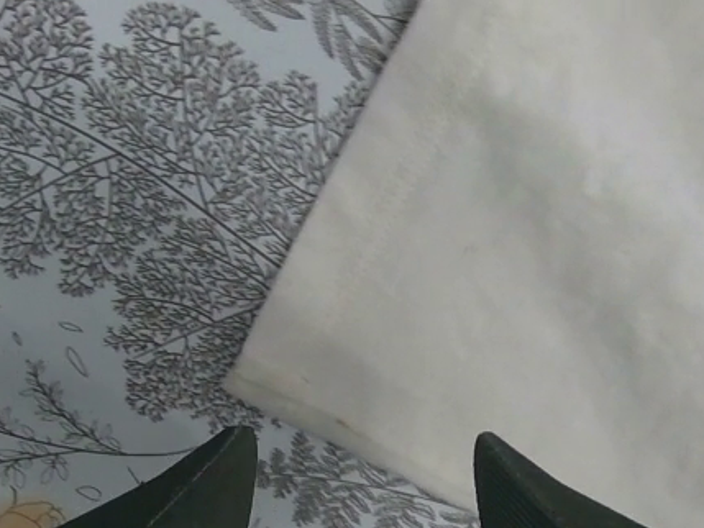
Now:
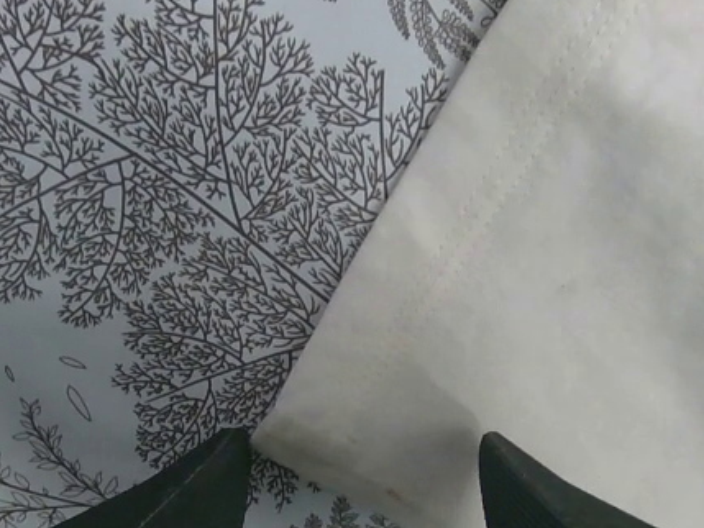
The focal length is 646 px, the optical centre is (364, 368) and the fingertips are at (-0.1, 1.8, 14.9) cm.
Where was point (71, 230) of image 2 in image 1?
[68, 216]
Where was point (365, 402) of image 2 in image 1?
[314, 347]
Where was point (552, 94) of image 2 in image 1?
[445, 97]
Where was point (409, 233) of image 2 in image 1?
[342, 210]
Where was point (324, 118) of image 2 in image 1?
[270, 121]
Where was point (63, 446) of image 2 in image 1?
[63, 399]
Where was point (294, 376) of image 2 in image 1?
[256, 330]
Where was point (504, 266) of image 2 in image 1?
[419, 233]
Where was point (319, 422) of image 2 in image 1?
[277, 365]
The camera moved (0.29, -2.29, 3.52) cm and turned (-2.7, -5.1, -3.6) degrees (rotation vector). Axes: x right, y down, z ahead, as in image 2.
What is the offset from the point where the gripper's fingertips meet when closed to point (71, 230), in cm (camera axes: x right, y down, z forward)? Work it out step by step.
Same point in image 1: (68, 216)
Lens distortion: small
Corrected for the turn = (68, 216) rotated by (2.7, 5.1, 3.6) degrees = (142, 173)
Parallax in x = 142 − 71 = 71 px
Pixels from centre = 142 − 364 = -222 px
Depth = (focal length × move right − pixels from centre × move ahead) ÷ parallax = (646 × 0.29 − (-222) × 3.52) ÷ 71 = (187.34 − (-781.44)) ÷ 71 = 968.78 ÷ 71 = 13.6 cm
Right of the camera = (x − centre x) × depth ÷ focal length = (71 − 364) × 13.6 ÷ 646 = -6.2 cm
Down from the camera = (y − centre y) × depth ÷ focal length = (230 − 368) × 13.6 ÷ 646 = -2.9 cm
Offset = (right, down, depth) − fingertips = (-6.2, -2.9, 13.6) − (-0.1, 1.8, 14.9) = (-6.1, -4.7, -1.3) cm
Would the fingertips close on that exact spot? no
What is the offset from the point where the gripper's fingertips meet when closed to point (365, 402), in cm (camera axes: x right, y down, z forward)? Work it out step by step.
Same point in image 1: (314, 347)
Lens distortion: small
Corrected for the turn = (314, 347) rotated by (2.7, 5.1, 3.6) degrees = (374, 315)
Parallax in y = 315 − 402 = -87 px
Pixels from centre = 315 − 368 = -53 px
Depth = (focal length × move down − pixels from centre × move ahead) ÷ parallax = (646 × (-2.29) − (-53) × 3.52) ÷ (-87) = (-1479.34 − (-186.56)) ÷ (-87) = -1292.78 ÷ (-87) = 14.9 cm
Right of the camera = (x − centre x) × depth ÷ focal length = (365 − 364) × 14.9 ÷ 646 = 0.0 cm
Down from the camera = (y − centre y) × depth ÷ focal length = (402 − 368) × 14.9 ÷ 646 = 0.8 cm
Offset = (right, down, depth) − fingertips = (0.0, 0.8, 14.9) − (-0.1, 1.8, 14.9) = (0.1, -1.0, 0.0) cm
Would the fingertips close on that exact spot? maybe
